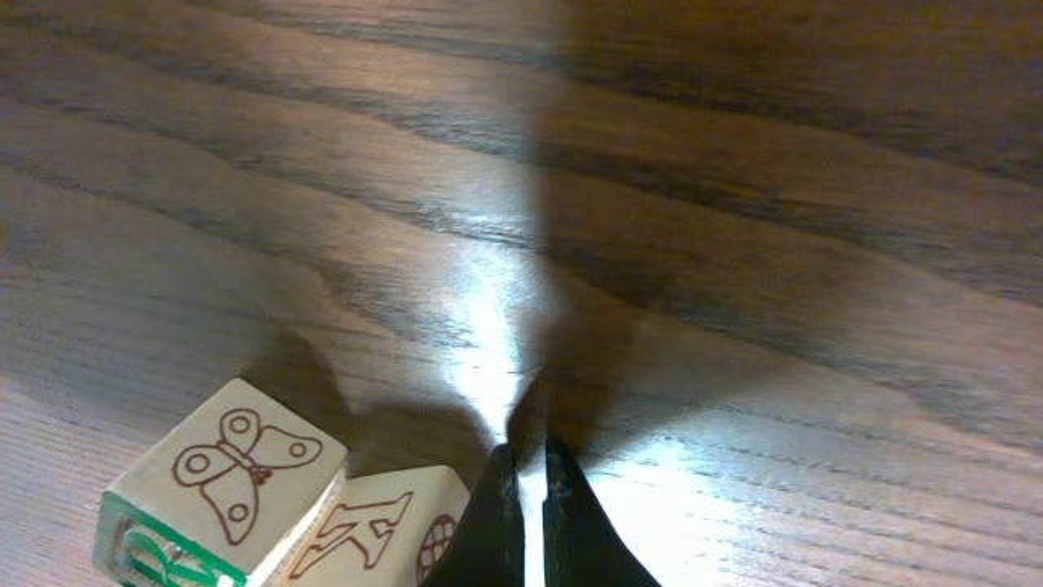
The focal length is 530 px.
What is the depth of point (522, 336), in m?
0.085
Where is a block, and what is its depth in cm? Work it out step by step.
Pixel: (212, 506)
Endpoints: (150, 452), (285, 557)
Apparent size = √((285 − 150)² + (557 − 452)²) = 171 px
Physical size ≈ 3.0 cm
Distance = focal length × physical size / apparent size = 530 × 3.0 / 171 = 9.3 cm
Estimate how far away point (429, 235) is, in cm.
8.1
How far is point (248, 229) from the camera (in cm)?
9.0
